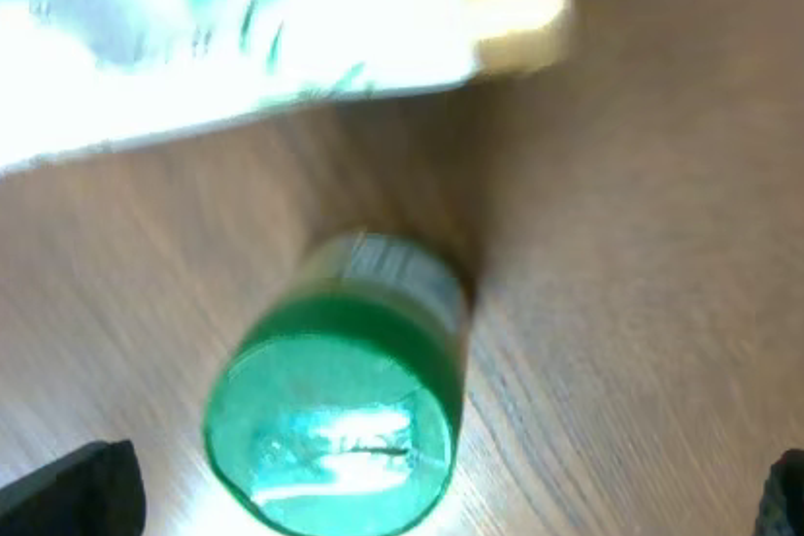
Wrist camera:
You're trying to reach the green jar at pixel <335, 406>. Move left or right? Left, that's it.
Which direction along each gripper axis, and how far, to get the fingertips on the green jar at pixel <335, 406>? The gripper should go 2.6 cm to the left, 2.8 cm down and 5.4 cm forward.
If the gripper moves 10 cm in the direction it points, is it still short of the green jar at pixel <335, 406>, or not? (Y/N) N.
